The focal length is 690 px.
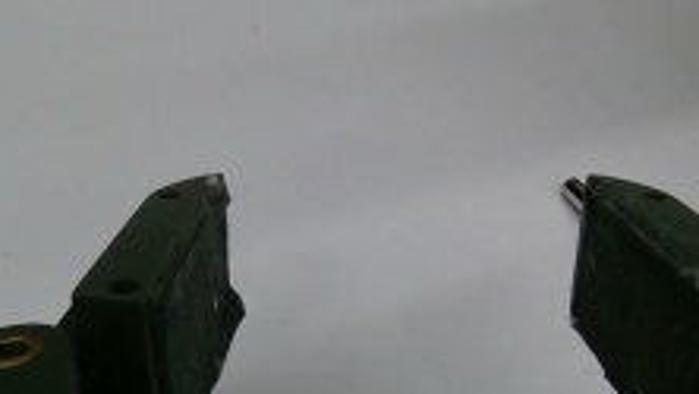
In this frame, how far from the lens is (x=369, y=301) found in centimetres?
16.3

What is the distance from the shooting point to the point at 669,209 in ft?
0.304

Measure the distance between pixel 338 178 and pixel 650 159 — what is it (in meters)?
0.096

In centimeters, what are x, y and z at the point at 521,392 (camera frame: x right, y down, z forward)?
(3.9, 4.4, 15.2)

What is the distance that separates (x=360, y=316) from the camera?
6.30 inches

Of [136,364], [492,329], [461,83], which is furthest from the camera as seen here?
[461,83]

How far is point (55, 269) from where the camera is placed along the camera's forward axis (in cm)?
15.9

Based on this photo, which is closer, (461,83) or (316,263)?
(316,263)

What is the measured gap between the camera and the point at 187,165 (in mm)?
185

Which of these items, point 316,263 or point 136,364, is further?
point 316,263

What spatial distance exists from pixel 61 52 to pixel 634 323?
18.3 cm

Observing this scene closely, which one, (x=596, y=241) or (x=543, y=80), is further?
(x=543, y=80)

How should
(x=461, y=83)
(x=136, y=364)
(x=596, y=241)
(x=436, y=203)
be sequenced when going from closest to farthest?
(x=136, y=364), (x=596, y=241), (x=436, y=203), (x=461, y=83)

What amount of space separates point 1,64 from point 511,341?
6.42 inches

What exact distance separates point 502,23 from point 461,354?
134 mm

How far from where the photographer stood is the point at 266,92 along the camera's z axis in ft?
0.680

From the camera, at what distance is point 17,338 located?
7.4 centimetres

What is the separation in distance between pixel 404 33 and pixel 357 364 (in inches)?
4.91

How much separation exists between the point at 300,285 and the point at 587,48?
0.141 m

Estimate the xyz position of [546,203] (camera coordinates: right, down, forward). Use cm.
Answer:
(5.5, 0.2, 19.0)

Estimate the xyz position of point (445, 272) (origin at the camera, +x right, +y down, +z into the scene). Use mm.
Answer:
(24, 19, 171)

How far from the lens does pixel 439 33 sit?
236 mm

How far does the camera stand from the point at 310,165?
0.190 m
